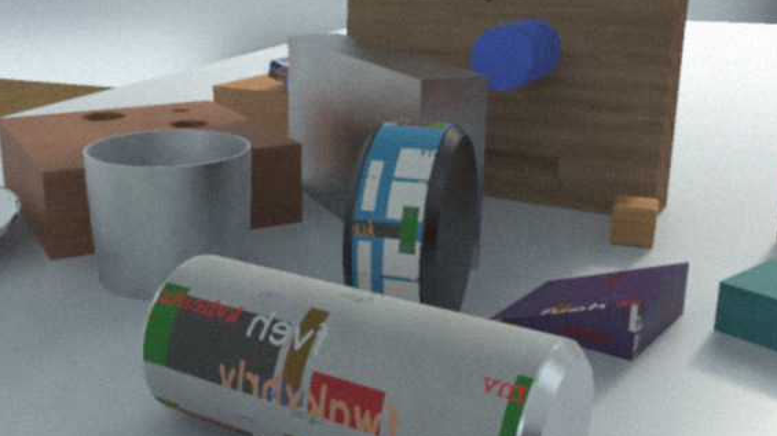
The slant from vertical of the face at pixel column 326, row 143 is 0°.
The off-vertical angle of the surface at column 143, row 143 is 1°.
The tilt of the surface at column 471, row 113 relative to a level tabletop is 90°.
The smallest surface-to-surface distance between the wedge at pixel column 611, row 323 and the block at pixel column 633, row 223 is 6.7 cm.
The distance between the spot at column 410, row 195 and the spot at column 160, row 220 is 12.2 cm.
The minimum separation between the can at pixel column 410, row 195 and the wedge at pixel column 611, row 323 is 1.2 cm.
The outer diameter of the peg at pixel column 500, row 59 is 3.4 cm.
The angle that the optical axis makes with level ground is 17°.
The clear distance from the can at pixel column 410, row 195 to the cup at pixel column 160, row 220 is 6.8 cm.
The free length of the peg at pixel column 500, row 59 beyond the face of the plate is 4.8 cm.
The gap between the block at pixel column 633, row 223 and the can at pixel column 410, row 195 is 10.9 cm.
